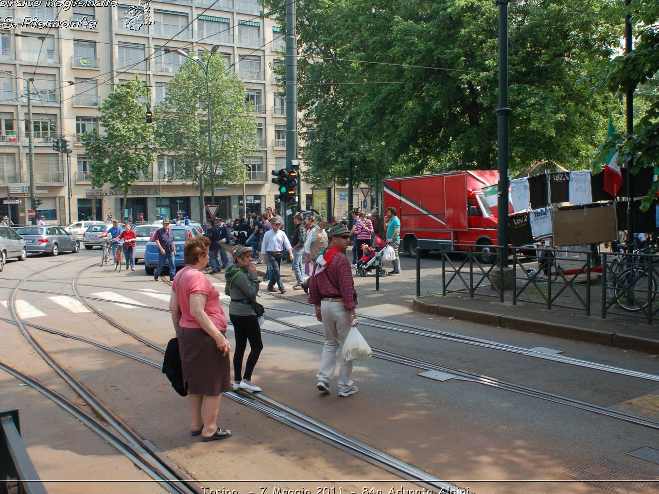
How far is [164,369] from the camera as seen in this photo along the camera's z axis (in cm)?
527

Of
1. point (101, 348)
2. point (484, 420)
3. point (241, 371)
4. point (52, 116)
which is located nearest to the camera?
point (484, 420)

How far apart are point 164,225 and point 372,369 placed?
35.3 ft

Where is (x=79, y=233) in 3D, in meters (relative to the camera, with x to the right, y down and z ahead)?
(-16.01, -0.84, 39.76)

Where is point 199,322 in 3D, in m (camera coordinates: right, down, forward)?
(-1.03, 0.60, 4.94)

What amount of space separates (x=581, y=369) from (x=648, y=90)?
37.1ft

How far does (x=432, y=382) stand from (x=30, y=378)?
4668mm

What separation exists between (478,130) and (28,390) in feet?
60.6

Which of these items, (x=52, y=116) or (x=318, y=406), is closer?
(x=318, y=406)

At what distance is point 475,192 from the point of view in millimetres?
19776

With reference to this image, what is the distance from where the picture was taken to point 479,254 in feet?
37.5

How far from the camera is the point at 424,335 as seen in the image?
363 inches

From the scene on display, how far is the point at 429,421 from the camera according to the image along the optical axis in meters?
5.54

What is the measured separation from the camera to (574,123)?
20.4 meters

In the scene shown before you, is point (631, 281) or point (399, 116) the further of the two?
point (399, 116)

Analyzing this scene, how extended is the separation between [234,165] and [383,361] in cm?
4168

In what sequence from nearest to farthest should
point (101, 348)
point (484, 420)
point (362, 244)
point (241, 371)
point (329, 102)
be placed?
point (484, 420) → point (241, 371) → point (101, 348) → point (362, 244) → point (329, 102)

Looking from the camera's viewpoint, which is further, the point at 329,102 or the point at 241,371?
the point at 329,102

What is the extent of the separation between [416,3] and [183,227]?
11907 mm

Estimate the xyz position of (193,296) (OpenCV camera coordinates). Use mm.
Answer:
(-1081, 391, 4934)

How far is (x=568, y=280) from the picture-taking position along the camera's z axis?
32.1 feet

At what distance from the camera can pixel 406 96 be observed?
2319 centimetres

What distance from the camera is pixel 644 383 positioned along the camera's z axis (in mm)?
6505
